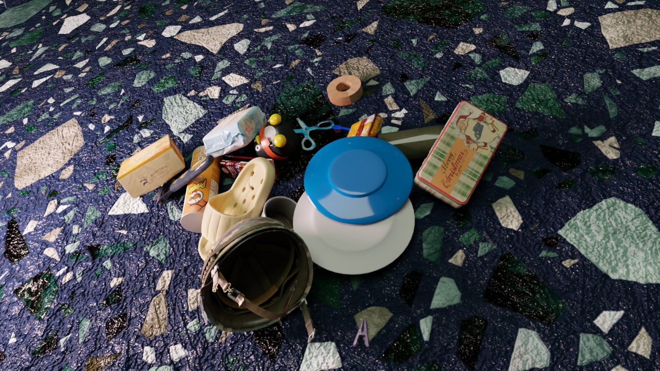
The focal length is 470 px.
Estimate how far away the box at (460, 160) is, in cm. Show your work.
Opposite edges: (486, 112), (437, 197)
Physical size across the view ≈ 20.0 cm
Apparent size = √((486 - 437)² + (197 - 112)²) = 98 px
Distance from the camera = focal length × physical size / apparent size = 470 × 20.0 / 98 = 95.9 cm
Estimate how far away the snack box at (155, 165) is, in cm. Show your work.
Opposite edges: (122, 186), (179, 148)
Physical size across the view ≈ 17.1 cm
Apparent size = √((179 - 122)² + (186 - 148)²) = 69 px
Distance from the camera = focal length × physical size / apparent size = 470 × 17.1 / 69 = 116.5 cm
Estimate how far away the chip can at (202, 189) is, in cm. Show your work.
Opposite edges: (204, 148), (188, 231)
Physical size across the view ≈ 20.2 cm
Apparent size = √((204 - 188)² + (231 - 148)²) = 85 px
Distance from the camera = focal length × physical size / apparent size = 470 × 20.2 / 85 = 111.7 cm
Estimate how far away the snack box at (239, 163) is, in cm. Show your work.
Opposite edges: (219, 166), (279, 169)
Physical size across the view ≈ 14.4 cm
Apparent size = √((279 - 219)² + (169 - 166)²) = 60 px
Distance from the camera = focal length × physical size / apparent size = 470 × 14.4 / 60 = 112.8 cm
